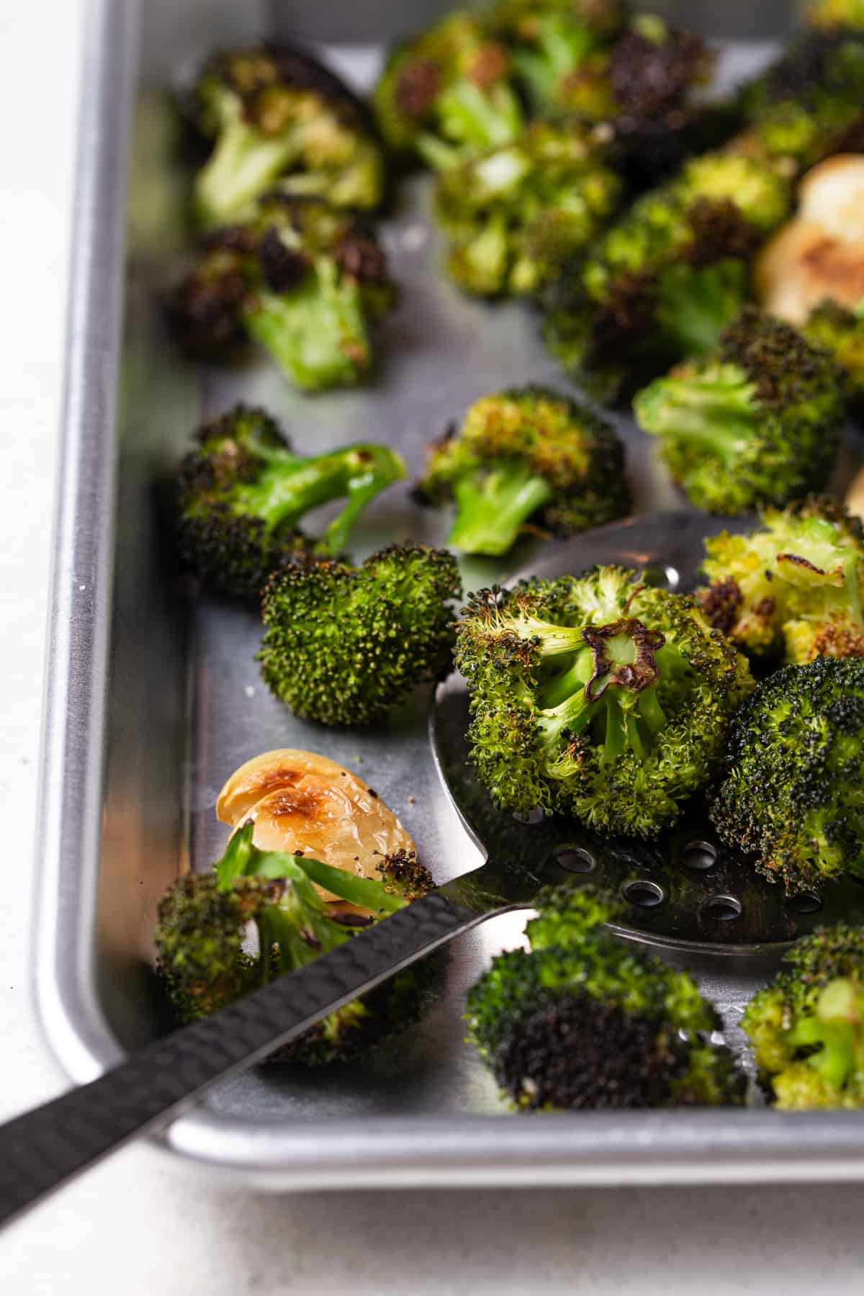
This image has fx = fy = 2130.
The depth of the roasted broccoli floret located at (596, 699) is 366mm.
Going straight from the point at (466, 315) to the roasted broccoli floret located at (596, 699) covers 173mm.
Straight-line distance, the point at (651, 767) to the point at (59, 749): 102mm.
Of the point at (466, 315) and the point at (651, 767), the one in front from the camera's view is the point at (651, 767).
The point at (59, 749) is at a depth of 364mm.
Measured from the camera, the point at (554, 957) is 337mm away.
